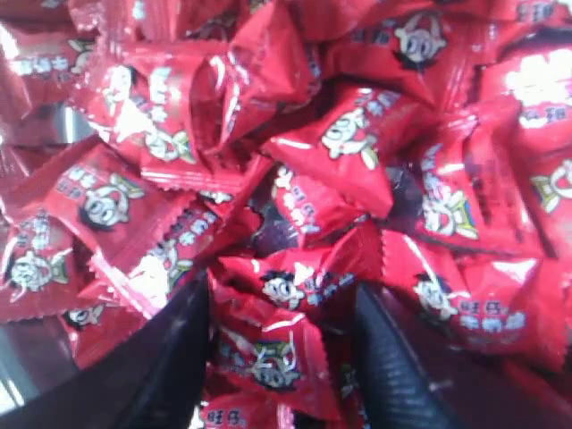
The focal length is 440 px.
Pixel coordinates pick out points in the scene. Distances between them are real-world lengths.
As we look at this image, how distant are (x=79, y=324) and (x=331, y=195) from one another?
0.093 metres

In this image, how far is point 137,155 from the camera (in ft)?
0.409

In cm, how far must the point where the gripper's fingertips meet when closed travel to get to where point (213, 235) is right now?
2.8

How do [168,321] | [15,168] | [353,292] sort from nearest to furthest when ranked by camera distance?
[168,321] → [353,292] → [15,168]

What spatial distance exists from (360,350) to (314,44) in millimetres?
74

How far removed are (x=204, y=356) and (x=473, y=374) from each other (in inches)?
2.48

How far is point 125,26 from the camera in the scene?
0.109 m

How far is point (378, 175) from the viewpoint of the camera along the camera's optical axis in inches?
3.57

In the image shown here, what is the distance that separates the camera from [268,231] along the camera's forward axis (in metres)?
0.128

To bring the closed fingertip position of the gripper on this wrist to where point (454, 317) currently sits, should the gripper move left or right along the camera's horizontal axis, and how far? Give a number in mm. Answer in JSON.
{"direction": "right", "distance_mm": 38}

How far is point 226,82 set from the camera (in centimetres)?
9.8

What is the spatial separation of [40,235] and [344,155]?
3.59 inches

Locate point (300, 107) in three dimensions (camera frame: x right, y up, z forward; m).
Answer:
(0.004, 0.021, 0.103)

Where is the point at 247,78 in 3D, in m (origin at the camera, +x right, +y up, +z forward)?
(-0.008, 0.025, 0.094)

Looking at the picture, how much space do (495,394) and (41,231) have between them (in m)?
0.119

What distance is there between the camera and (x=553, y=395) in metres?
0.098

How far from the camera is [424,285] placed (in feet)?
0.334

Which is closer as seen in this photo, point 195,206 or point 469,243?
point 469,243

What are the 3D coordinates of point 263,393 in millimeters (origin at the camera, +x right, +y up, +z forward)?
(-5, -51, 113)

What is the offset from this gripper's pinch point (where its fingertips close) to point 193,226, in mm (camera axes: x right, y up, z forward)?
(-25, 23, 3)

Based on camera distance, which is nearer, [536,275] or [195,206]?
[536,275]

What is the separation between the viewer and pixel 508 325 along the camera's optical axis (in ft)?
0.317

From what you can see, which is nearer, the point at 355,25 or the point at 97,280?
the point at 355,25

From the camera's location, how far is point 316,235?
114 millimetres

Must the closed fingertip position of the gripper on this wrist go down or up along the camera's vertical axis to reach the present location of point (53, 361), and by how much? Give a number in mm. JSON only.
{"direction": "down", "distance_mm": 19}

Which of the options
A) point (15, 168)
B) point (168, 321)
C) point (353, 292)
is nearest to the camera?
point (168, 321)

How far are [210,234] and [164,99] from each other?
4.0 centimetres
